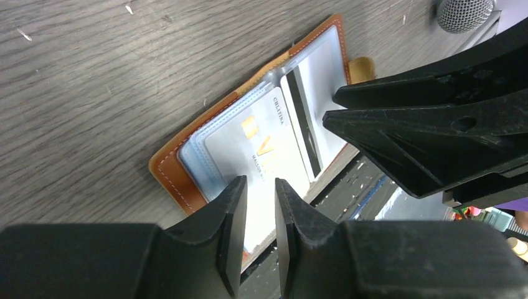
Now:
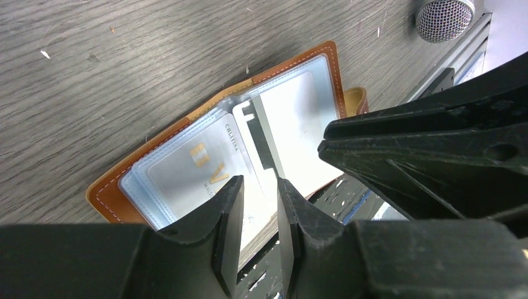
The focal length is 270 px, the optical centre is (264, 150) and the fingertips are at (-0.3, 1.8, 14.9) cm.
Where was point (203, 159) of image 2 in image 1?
[253, 131]
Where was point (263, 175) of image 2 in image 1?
[303, 147]
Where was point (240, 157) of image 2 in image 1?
[284, 131]
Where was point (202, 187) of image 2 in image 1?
[250, 158]
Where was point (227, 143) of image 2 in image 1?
[274, 116]
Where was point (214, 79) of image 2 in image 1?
[265, 50]
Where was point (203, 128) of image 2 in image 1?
[254, 101]
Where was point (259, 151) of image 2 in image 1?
[300, 124]
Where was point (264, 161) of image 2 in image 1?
[305, 135]
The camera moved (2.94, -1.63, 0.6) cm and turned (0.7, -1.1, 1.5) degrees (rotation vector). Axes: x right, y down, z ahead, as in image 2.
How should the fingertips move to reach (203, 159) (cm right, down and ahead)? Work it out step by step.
Match in image 1: (253, 131)
Lens distortion: small
With the camera's turn undone = (253, 131) rotated by (-0.7, 1.1, -1.5) degrees = (258, 135)
Shift in x = 258 − 203 = 55 px
Pixels from centre = 258 − 264 = -6 px
Depth = (focal length × move right − pixels from centre × move ahead) ÷ shift = (270 × 2.94 − (-6) × 0.6) ÷ 55 = (793.8 − (-3.6)) ÷ 55 = 797.4 ÷ 55 = 14.5 cm
Right of the camera = (x − centre x) × depth ÷ focal length = (203 − 264) × 14.5 ÷ 270 = -3.3 cm
Down from the camera = (y − centre y) × depth ÷ focal length = (159 − 150) × 14.5 ÷ 270 = 0.5 cm
Offset = (right, down, depth) − fingertips = (-3.3, 0.5, 14.5) − (-0.3, 1.8, 14.9) = (-3.0, -1.3, -0.4) cm
Between the fingers? maybe
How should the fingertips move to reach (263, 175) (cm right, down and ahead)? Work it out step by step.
Match in image 1: (303, 147)
Lens distortion: small
With the camera's turn undone = (303, 147) rotated by (-0.7, 1.1, -1.5) degrees = (308, 149)
Shift in x = 308 − 263 = 45 px
Pixels from centre = 308 − 264 = 44 px
Depth = (focal length × move right − pixels from centre × move ahead) ÷ shift = (270 × 2.94 − 44 × 0.6) ÷ 45 = (793.8 − 26.4) ÷ 45 = 767.4 ÷ 45 = 17.1 cm
Right of the camera = (x − centre x) × depth ÷ focal length = (263 − 264) × 17.1 ÷ 270 = -0.1 cm
Down from the camera = (y − centre y) × depth ÷ focal length = (175 − 150) × 17.1 ÷ 270 = 1.6 cm
Offset = (right, down, depth) − fingertips = (-0.1, 1.6, 17.1) − (-0.3, 1.8, 14.9) = (0.2, -0.2, 2.2) cm
Between the fingers? no
